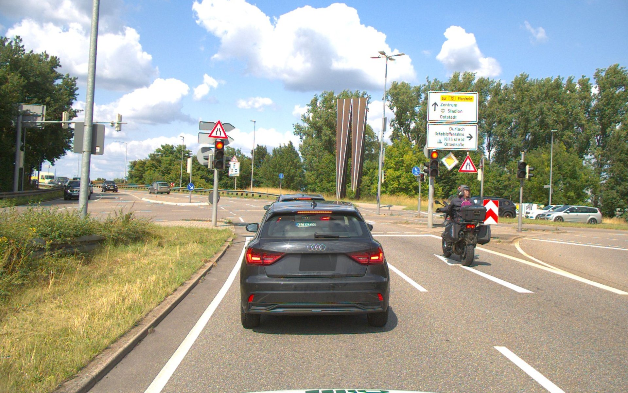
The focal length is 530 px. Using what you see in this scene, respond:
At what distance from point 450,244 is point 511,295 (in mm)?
3808

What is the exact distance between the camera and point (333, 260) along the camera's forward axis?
5.71m

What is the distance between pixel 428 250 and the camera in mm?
14228

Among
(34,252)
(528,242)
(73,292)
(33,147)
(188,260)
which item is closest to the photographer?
(34,252)

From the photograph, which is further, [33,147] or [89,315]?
[33,147]

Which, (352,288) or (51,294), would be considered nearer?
(352,288)

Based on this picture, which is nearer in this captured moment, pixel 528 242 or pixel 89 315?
pixel 89 315

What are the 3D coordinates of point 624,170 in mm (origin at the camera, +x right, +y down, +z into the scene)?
(45587, -3282, 78711)

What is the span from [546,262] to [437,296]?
18.1 ft

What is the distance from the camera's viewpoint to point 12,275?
662 centimetres

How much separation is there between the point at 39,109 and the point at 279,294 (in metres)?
38.1

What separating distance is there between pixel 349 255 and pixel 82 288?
3.83 metres

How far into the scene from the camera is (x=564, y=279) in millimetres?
9885

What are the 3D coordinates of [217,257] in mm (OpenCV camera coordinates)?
(-2288, 1382, 11869)

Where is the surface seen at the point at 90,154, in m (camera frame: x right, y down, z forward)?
(-4.65, -0.76, 10.73)

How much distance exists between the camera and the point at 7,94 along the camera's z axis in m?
33.1

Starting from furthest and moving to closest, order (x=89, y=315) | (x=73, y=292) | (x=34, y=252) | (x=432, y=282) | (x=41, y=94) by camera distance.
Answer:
(x=41, y=94) > (x=432, y=282) > (x=73, y=292) > (x=34, y=252) > (x=89, y=315)

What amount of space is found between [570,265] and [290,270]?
869 centimetres

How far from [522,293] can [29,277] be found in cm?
713

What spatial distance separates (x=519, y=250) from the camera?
14.5m

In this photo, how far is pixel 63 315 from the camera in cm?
573

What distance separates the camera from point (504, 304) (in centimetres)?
757

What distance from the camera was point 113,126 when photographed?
1509 inches
